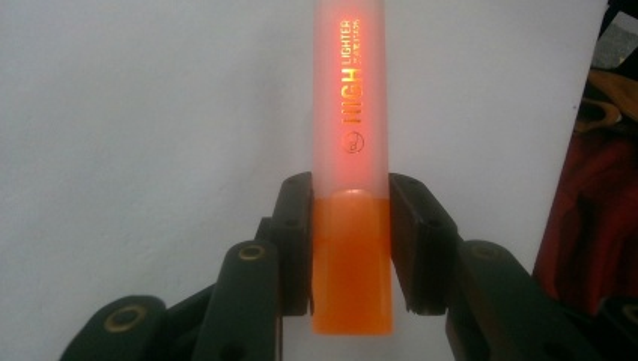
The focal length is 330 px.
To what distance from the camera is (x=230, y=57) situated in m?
0.16

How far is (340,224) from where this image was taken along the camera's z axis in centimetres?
8.5

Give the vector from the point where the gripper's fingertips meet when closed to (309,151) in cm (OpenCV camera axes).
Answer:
(-1.4, -2.1, 3.8)

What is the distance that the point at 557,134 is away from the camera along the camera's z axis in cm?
18.2

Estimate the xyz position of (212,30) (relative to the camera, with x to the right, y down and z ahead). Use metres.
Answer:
(-0.054, -0.076, 0.165)

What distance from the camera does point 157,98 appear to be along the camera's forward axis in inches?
5.81

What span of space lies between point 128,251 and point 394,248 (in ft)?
0.33

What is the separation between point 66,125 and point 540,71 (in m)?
0.25

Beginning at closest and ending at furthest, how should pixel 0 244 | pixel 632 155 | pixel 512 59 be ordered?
1. pixel 0 244
2. pixel 512 59
3. pixel 632 155

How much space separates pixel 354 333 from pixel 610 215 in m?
0.28

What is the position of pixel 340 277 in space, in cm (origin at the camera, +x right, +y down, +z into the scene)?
(0.5, 2.4, 8.2)

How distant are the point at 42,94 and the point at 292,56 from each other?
11.2cm

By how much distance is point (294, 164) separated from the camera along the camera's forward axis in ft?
0.49

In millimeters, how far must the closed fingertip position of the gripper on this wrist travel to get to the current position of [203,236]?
60

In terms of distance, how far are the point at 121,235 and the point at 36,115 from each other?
0.213ft

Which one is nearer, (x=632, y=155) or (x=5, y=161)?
(x=5, y=161)

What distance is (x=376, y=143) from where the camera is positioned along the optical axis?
0.09 meters

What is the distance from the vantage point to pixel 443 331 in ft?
0.44

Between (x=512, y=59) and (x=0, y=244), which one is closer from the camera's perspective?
(x=0, y=244)

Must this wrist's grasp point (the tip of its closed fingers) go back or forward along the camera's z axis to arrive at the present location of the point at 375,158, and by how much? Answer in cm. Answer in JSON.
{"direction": "back", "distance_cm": 2.6}

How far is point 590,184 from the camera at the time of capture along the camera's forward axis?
267mm

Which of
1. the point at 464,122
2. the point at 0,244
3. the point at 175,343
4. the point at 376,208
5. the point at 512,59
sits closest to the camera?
the point at 175,343

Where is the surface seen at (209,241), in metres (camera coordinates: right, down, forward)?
(-0.044, 0.024, 0.130)

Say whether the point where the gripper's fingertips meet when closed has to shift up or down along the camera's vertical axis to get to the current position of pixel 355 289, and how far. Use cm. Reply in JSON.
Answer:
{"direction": "down", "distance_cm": 2.0}

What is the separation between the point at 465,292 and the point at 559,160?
154 mm

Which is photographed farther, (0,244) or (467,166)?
(467,166)

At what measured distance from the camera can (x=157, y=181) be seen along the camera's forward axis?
135 millimetres
